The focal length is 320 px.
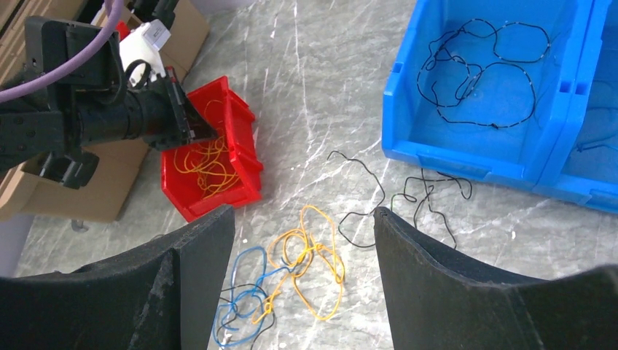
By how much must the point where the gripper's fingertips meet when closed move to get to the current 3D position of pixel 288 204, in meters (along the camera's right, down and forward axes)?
(-0.031, 0.024, 0.290)

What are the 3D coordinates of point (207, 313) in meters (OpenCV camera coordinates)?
(-0.038, 0.050, 0.113)

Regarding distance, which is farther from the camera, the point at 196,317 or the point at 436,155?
the point at 436,155

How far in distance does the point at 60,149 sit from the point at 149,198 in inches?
10.20

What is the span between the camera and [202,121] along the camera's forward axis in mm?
468

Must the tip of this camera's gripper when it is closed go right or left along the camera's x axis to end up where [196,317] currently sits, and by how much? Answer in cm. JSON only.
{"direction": "left", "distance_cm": 3.3}

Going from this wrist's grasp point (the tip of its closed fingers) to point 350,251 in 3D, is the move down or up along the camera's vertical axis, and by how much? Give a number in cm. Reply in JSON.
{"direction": "down", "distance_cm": 7.7}

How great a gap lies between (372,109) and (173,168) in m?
0.293

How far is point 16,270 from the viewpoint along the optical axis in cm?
61.6

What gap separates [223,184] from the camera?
480 millimetres

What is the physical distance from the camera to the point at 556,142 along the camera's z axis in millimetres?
259

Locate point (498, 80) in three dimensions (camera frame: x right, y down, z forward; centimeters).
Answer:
(22.5, -11.3, 38.3)

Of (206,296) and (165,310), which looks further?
(206,296)

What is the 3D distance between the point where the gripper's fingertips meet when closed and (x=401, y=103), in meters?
0.229

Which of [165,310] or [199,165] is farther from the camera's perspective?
[199,165]

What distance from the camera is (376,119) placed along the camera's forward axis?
43.1 cm

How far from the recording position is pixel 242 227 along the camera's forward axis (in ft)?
1.488

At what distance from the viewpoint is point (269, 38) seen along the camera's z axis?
55.6cm

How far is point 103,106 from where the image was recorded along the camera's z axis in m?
0.324

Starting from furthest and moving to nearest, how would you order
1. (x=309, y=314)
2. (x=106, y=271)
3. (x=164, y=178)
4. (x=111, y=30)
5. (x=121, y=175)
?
(x=121, y=175), (x=164, y=178), (x=309, y=314), (x=111, y=30), (x=106, y=271)

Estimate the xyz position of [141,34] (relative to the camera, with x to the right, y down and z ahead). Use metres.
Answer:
(-0.206, -0.165, 0.372)

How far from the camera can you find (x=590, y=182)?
27.5 centimetres

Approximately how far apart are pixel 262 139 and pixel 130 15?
25.7cm

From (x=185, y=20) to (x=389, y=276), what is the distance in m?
0.596

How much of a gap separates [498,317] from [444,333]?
0.067 feet

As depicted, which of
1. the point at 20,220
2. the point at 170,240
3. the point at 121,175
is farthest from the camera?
the point at 20,220

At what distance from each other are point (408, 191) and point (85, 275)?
1.179 ft
